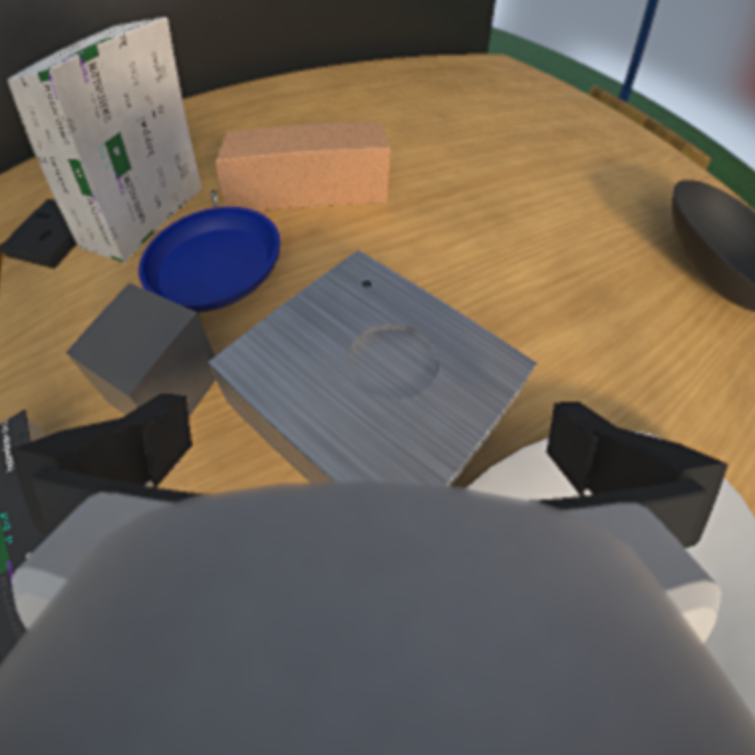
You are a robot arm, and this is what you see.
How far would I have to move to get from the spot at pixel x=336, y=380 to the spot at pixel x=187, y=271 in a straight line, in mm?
134
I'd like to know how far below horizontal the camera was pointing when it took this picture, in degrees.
58
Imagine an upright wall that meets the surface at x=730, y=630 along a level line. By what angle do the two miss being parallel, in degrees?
66
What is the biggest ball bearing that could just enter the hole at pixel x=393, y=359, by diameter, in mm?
35
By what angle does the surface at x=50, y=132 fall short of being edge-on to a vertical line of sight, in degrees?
0
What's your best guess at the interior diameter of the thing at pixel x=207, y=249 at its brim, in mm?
80
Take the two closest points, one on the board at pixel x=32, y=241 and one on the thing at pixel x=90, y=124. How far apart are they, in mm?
7
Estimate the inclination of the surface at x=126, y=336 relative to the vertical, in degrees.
90
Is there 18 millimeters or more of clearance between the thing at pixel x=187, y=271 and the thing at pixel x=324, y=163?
no
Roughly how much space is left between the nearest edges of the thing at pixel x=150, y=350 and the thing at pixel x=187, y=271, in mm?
13
